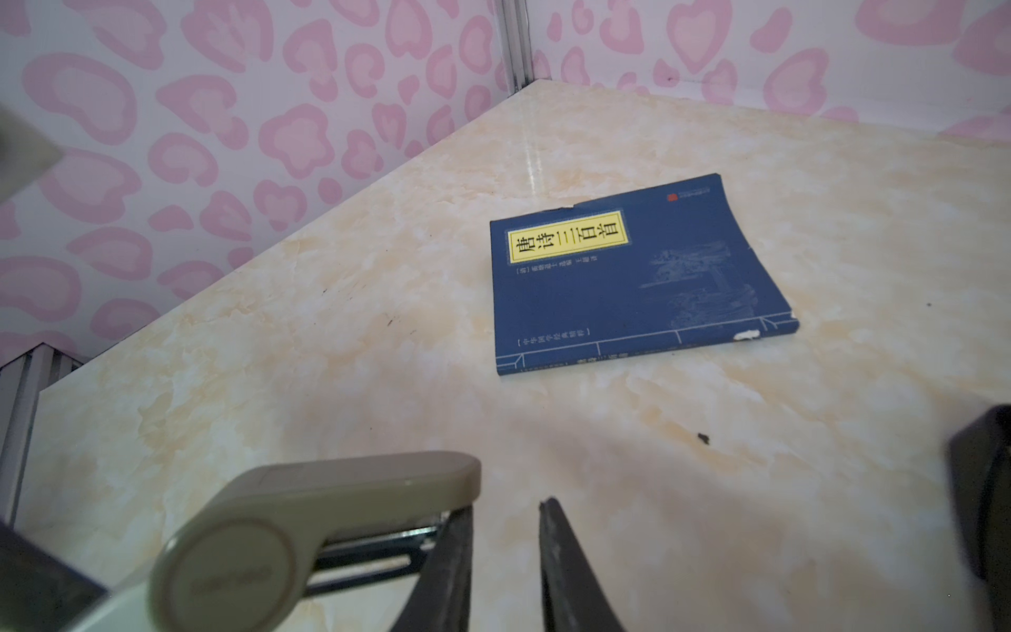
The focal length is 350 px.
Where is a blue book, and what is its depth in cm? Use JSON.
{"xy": [633, 273], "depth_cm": 25.5}
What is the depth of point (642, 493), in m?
0.181
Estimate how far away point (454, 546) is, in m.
0.075
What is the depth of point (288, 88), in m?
0.442
